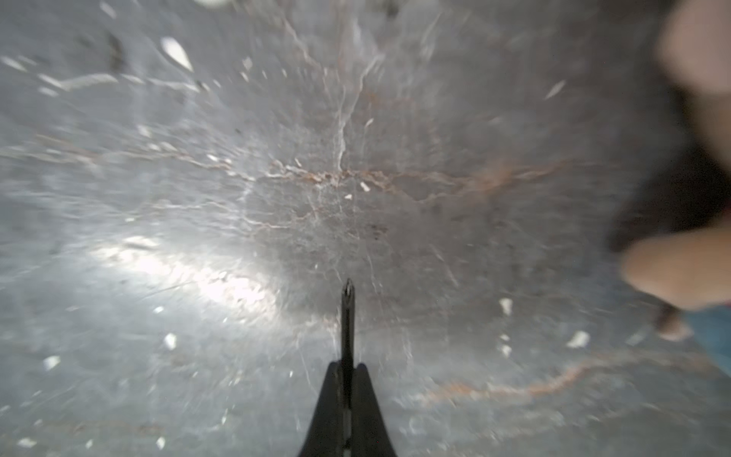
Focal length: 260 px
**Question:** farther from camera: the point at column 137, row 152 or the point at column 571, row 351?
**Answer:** point at column 571, row 351

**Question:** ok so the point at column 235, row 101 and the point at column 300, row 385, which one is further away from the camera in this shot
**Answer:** point at column 300, row 385

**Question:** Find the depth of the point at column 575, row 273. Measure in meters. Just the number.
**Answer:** 0.118

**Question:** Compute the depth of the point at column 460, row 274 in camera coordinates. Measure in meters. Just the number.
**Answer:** 0.113

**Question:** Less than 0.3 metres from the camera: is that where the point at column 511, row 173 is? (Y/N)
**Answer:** Y

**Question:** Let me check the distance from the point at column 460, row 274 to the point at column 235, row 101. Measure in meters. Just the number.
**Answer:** 0.110

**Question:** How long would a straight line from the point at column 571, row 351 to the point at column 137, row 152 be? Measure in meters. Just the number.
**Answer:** 0.210

